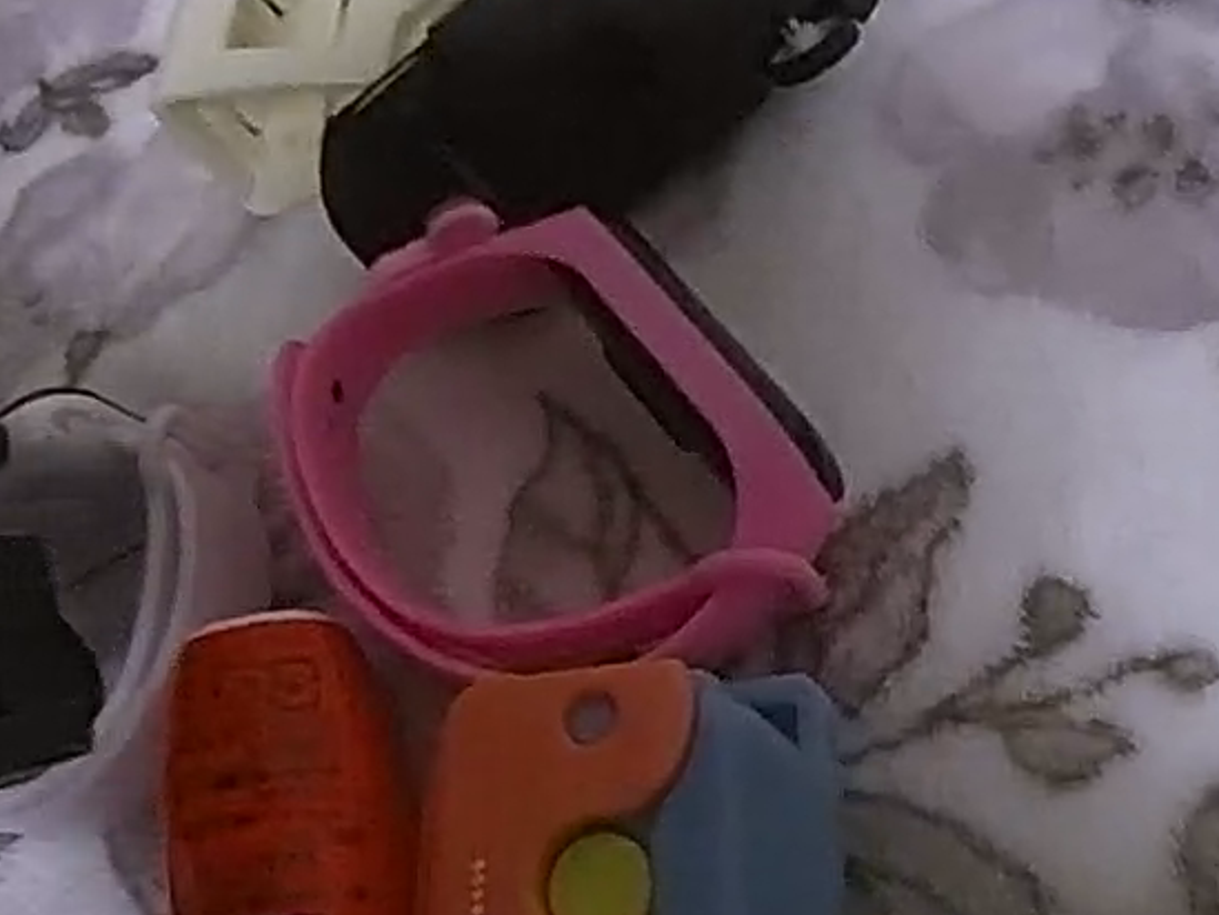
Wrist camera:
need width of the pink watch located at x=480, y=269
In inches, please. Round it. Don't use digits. Two inches.
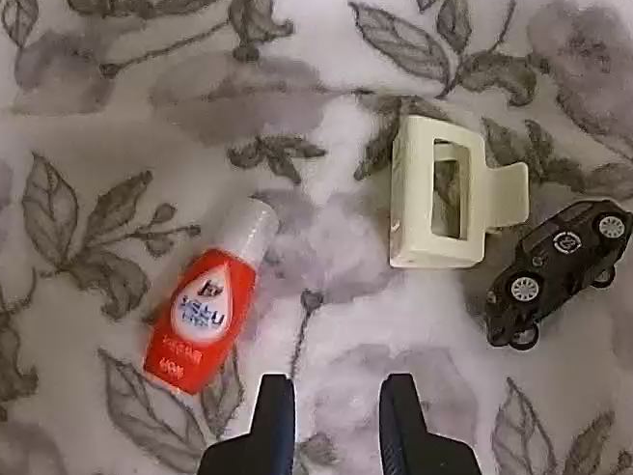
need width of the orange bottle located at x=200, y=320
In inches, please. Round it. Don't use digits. One inch.
